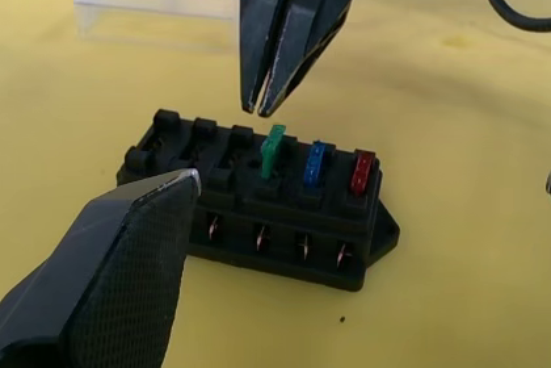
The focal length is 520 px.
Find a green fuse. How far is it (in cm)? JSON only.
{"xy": [270, 145], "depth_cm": 18.2}
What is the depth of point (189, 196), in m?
0.097
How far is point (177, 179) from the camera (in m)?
0.093
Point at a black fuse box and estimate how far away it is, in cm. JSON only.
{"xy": [320, 231], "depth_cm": 17.5}
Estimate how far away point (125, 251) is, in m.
0.068
